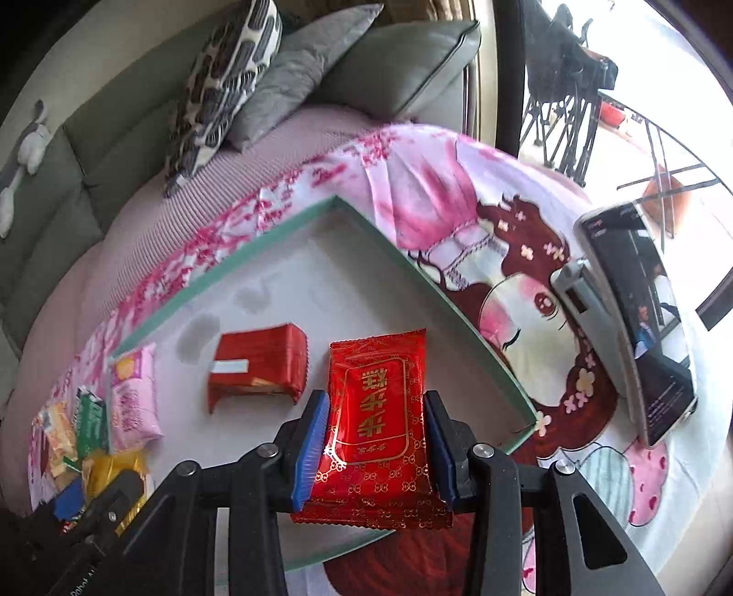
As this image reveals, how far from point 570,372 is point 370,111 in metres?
0.480

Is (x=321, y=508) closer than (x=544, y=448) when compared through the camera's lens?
Yes

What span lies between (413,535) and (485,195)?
0.276 m

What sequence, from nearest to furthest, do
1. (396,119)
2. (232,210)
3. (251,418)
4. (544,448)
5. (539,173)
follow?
(544,448) → (251,418) → (539,173) → (232,210) → (396,119)

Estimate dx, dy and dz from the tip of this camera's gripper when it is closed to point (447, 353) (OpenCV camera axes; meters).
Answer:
(0.045, -0.018, 0.038)

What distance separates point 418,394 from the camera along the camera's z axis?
116 mm

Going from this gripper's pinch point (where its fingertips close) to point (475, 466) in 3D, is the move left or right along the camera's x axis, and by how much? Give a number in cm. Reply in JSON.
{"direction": "right", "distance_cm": 3.0}

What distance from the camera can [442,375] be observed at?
0.162 metres

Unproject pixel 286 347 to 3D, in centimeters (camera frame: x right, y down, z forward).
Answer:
(-5.1, 1.4, 16.4)

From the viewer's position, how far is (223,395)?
17.8cm

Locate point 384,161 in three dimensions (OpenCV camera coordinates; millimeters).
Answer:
(15, -190, 291)

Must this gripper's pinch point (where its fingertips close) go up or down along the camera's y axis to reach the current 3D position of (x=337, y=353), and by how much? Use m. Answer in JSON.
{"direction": "up", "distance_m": 0.020}

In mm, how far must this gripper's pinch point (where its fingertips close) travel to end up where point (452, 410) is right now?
52

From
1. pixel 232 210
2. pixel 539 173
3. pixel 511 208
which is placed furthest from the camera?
pixel 232 210

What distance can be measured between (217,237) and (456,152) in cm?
30.0

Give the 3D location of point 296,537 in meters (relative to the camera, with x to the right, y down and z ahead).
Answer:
(-0.045, 0.128, 0.129)

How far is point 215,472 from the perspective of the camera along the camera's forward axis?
0.228 ft

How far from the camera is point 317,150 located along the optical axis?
14.20 inches

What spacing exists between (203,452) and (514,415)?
0.681 feet

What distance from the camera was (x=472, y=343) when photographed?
15.0 centimetres

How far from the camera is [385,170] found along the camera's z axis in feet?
0.919

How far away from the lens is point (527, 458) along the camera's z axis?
0.129 metres

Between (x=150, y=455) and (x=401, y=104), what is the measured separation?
0.559 meters

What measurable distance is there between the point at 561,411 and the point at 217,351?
0.224m

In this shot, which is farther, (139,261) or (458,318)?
(139,261)

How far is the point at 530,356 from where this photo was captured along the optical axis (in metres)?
0.157

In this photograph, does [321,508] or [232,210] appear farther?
[232,210]
